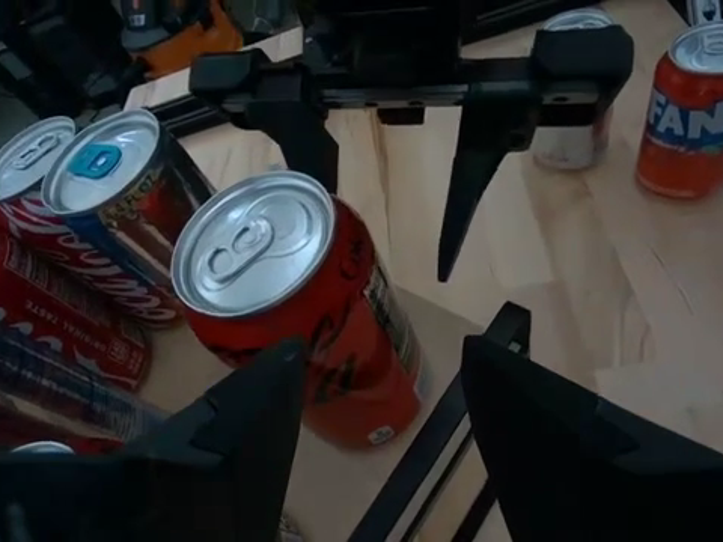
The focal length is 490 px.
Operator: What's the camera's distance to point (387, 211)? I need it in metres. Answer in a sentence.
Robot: In this image, the depth of point (387, 211) is roughly 0.493 m.
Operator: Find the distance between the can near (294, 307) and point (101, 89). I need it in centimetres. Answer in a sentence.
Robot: Going straight from the can near (294, 307) to point (101, 89) covers 305.9 cm.
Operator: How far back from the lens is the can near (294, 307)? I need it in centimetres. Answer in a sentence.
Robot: From the lens, the can near (294, 307) is about 13.4 cm away.
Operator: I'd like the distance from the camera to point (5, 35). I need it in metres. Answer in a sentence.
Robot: The camera is separated from point (5, 35) by 2.394 m.
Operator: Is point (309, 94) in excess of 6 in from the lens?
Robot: Yes
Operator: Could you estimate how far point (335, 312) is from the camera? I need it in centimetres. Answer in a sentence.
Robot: Along the camera's viewing axis, point (335, 312) is 14.0 cm out.
